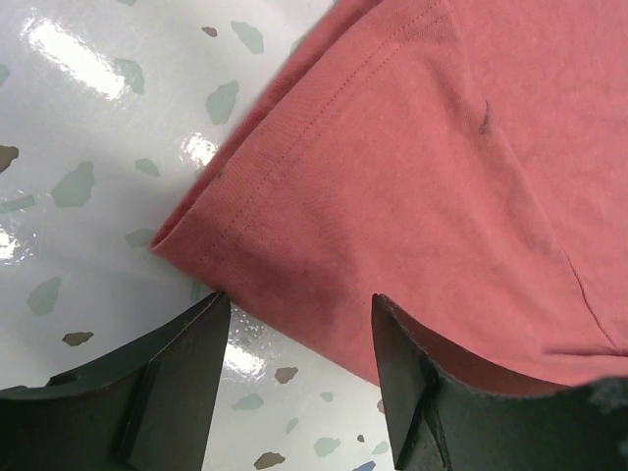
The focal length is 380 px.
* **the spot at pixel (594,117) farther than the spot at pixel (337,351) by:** 5.6 cm
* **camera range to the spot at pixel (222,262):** 14.8 cm
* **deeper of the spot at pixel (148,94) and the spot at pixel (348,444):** the spot at pixel (348,444)
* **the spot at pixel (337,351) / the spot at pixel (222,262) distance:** 7.4 cm
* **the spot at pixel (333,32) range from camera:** 15.2 cm
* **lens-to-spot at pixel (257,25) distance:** 13.8 cm
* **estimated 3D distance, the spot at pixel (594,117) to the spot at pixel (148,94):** 25.9 cm
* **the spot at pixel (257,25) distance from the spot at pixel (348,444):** 20.1 cm
